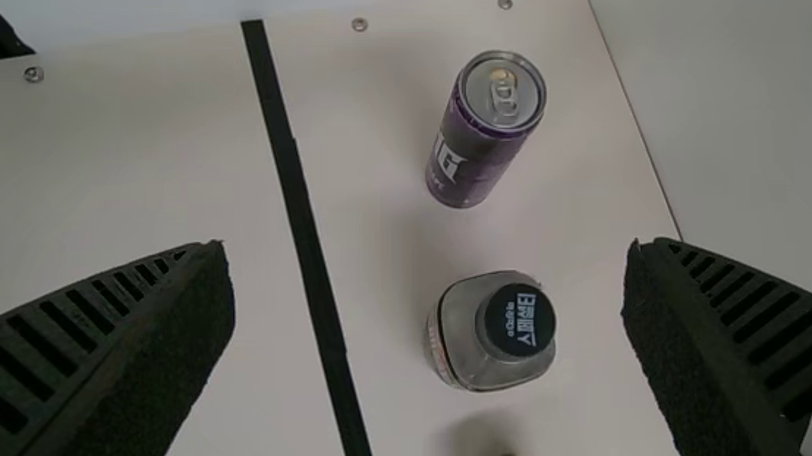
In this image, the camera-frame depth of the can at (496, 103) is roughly 0.340 metres.
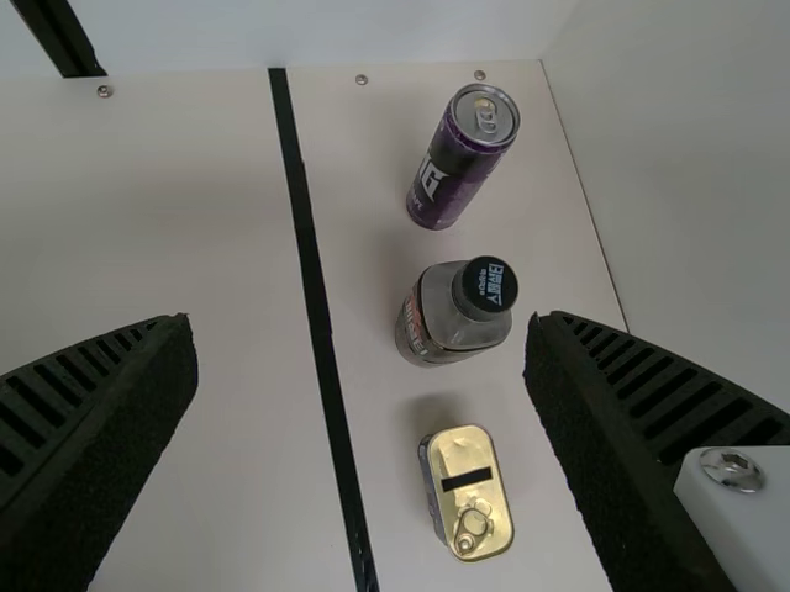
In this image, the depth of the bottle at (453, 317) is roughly 0.326 metres.
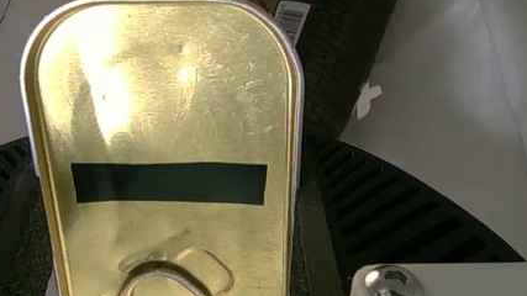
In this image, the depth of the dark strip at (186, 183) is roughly 0.100 metres.
